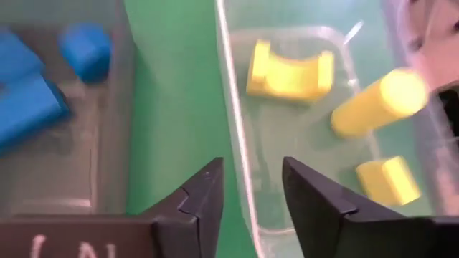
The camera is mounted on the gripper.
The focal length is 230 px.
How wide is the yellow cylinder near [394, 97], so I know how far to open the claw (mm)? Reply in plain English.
The width across the yellow cylinder near [394, 97] works out to 27mm.

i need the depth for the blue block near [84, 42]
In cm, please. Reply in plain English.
The depth of the blue block near [84, 42] is 16.7cm.

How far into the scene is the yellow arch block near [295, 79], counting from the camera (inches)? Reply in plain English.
The distance between the lens and the yellow arch block near [295, 79] is 7.5in.

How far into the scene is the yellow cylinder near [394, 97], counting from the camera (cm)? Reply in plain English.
In camera coordinates, the yellow cylinder near [394, 97] has a depth of 14.2cm.

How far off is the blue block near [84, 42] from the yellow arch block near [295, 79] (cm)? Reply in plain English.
The distance separating the yellow arch block near [295, 79] and the blue block near [84, 42] is roughly 16.2cm.

